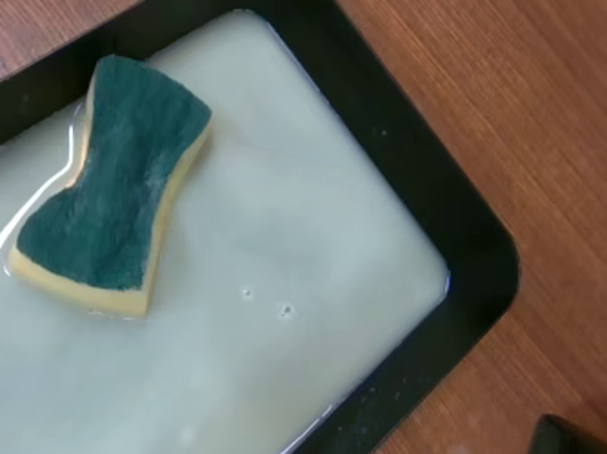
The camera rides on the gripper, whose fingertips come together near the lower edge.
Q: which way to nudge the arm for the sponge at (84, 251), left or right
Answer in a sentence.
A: The lateral correction needed for the sponge at (84, 251) is to the left.
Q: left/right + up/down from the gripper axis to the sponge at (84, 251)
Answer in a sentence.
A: In the tool frame, pointing the fingers straight at the sponge at (84, 251) calls for a shift of 2 inches left and 1 inch down.
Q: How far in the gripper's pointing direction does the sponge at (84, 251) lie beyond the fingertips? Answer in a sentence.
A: The sponge at (84, 251) lies ahead of the gripper tips, along the gripper axis, by 5 inches.
